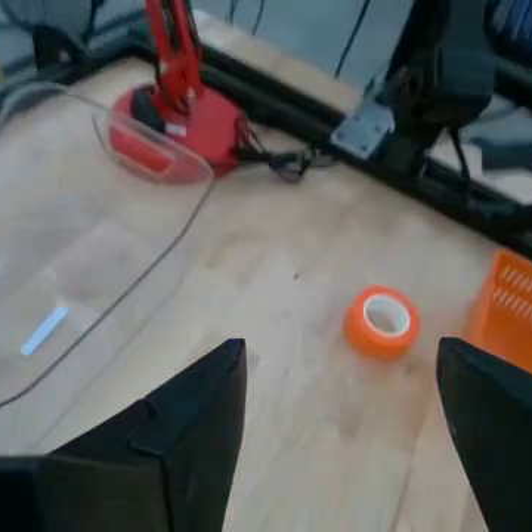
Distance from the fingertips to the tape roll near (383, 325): 30.9 centimetres.
